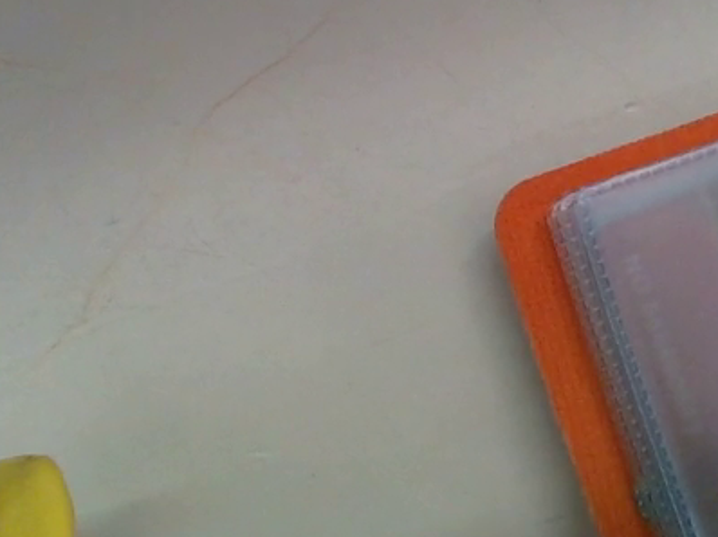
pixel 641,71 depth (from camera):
11.5 centimetres
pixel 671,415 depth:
11.5 centimetres
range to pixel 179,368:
11.9 centimetres
